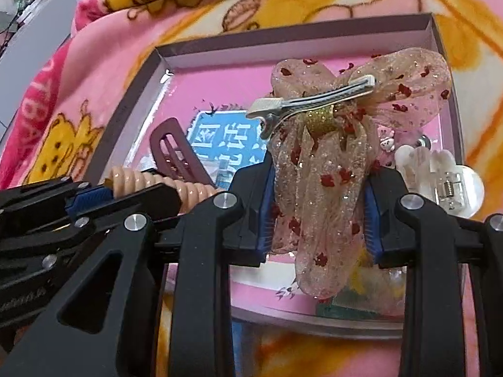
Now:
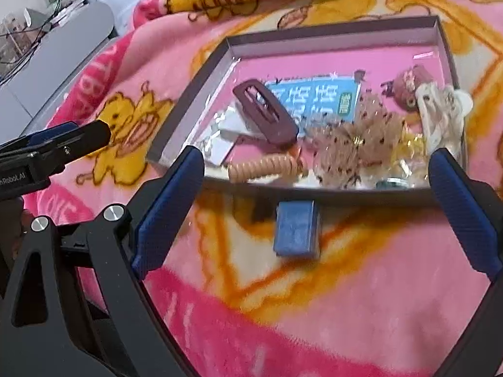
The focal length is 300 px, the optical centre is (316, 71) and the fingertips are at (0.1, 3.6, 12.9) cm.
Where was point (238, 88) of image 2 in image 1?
[156, 132]
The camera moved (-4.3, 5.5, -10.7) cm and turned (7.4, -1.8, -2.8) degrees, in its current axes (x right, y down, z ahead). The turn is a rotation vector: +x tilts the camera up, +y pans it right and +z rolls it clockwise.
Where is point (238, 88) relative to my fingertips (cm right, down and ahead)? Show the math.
Same point in image 1: (156, 132)
Lens distortion: too large to triangulate
Depth ≈ 32.3 cm
Right of the camera ≈ -8.7 cm
Down from the camera ≈ 1.8 cm
Offset = (right, down, depth) - fingertips = (-8.7, 1.8, 32.3) - (0.1, 3.6, 12.9) = (-8.8, -1.8, 19.4) cm
Would closing now pinch that exact spot? no
